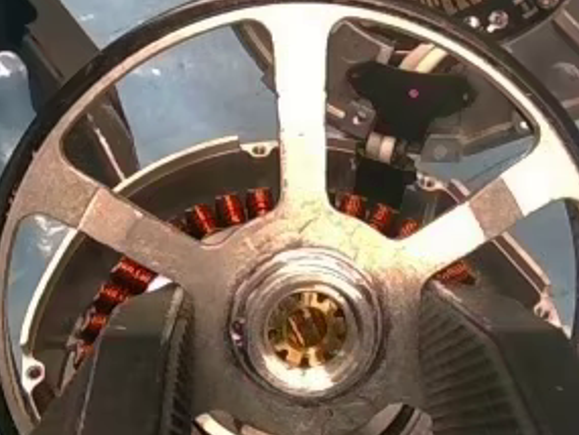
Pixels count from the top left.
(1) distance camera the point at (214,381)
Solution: 9.6 cm
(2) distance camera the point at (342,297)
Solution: 9.6 cm
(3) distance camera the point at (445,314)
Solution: 8.7 cm
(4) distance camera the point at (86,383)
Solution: 7.3 cm
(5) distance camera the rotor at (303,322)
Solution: 9.6 cm
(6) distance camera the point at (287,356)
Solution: 9.6 cm
